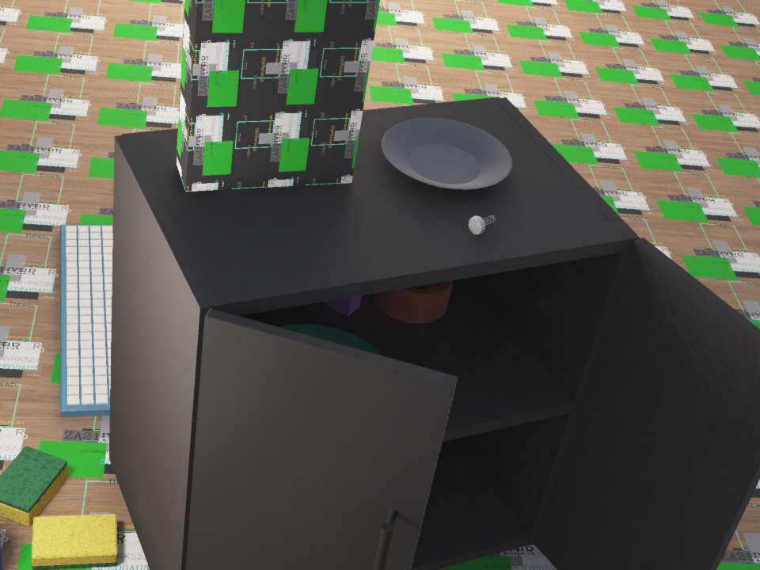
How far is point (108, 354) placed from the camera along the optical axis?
1780 millimetres

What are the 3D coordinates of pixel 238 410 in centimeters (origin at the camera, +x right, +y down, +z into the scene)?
(-13.5, 12.0, 118.6)

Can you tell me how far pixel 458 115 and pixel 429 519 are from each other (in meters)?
0.528

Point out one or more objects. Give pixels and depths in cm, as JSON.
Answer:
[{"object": "bolt", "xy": [480, 224], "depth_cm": 128.4}, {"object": "sponge", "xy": [74, 541], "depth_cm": 149.9}]

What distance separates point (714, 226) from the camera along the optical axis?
232.3 centimetres

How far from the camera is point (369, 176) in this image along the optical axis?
1355 millimetres

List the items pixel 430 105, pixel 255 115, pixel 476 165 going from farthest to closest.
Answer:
pixel 430 105 → pixel 476 165 → pixel 255 115

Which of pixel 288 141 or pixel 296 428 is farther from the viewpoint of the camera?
pixel 288 141

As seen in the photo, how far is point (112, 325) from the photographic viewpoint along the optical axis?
4.915 ft

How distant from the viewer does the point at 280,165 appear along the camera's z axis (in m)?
1.295

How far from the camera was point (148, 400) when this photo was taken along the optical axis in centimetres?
138.4

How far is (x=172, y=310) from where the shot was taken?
1.227 m

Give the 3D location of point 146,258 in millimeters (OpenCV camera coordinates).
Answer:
(-245, -28, 1296)

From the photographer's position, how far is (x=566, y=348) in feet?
4.826

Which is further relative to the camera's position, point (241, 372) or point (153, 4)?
point (153, 4)

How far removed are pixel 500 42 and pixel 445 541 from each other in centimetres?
151.3

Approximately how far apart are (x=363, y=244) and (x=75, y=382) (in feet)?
2.125

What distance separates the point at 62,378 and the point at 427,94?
112.2cm
